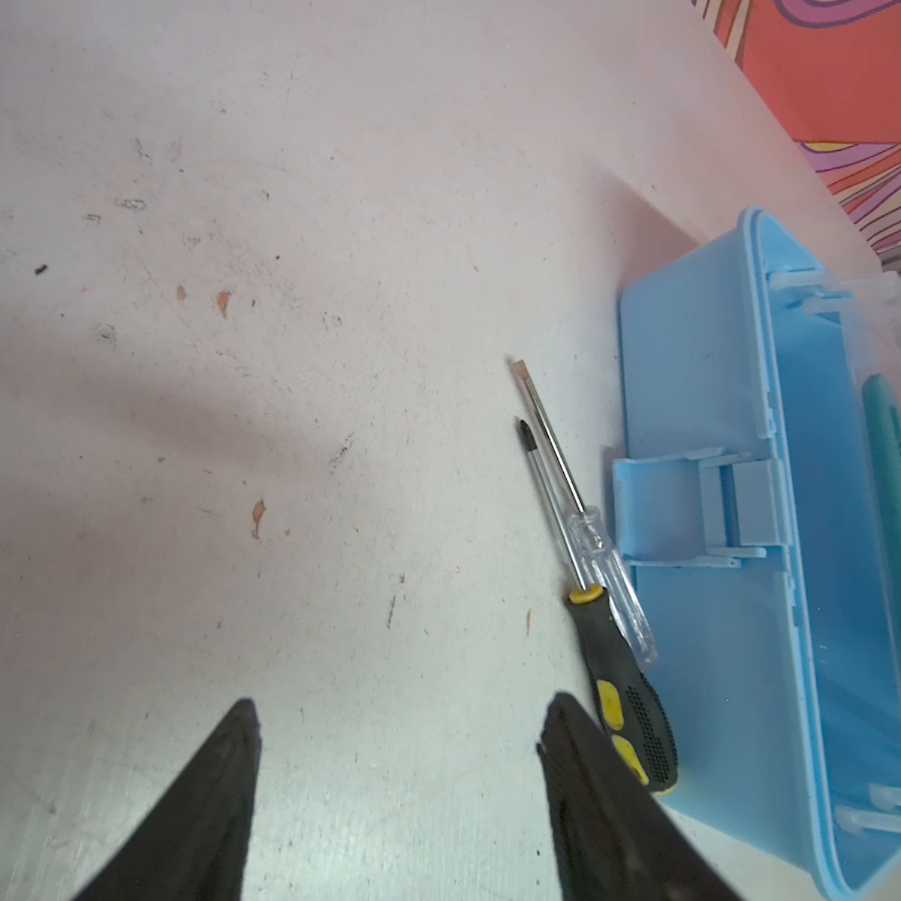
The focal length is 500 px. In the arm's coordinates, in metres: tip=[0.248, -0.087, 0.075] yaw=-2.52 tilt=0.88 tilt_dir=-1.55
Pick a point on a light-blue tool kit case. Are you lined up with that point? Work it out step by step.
Light-blue tool kit case: at (817, 767)
Spot straight below the gripper: (263, 673)
Error right in the picture ≈ 0.183 m
Error up in the picture ≈ -0.040 m
Picture right, in the arm's axes = (cos(yaw), sin(yaw)) = (cos(-2.52), sin(-2.52)) = (-0.813, -0.582)
Picture up, in the arm's axes = (-sin(yaw), cos(yaw)) = (0.582, -0.813)
Move = error right × picture right + error up × picture up = 0.183 × (-0.813, -0.582) + (-0.040) × (0.582, -0.813) = (-0.172, -0.074) m
Goal = tip + move = (0.248, -0.087) + (-0.172, -0.074) = (0.076, -0.161) m
Distance to move = √((-0.172)² + (-0.074)²) = 0.187 m
Lined up (within 0.02 m)? 0.187 ≥ 0.02, so no
